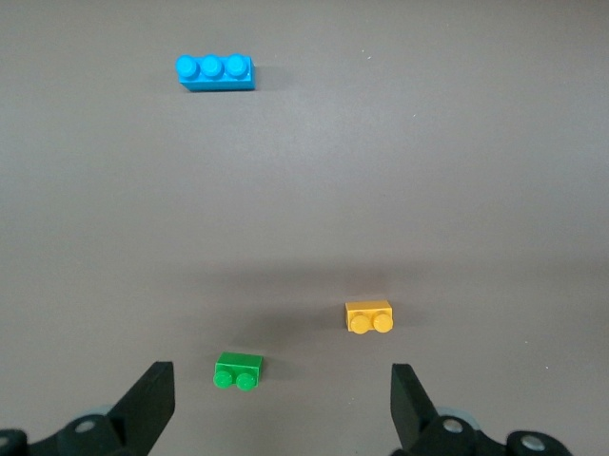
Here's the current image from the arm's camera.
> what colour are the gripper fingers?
The gripper fingers are black.
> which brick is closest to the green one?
The yellow-orange brick is the closest to the green one.
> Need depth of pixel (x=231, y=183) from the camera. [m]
0.530
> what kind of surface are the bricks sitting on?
They're on a plain, smooth grey surface.
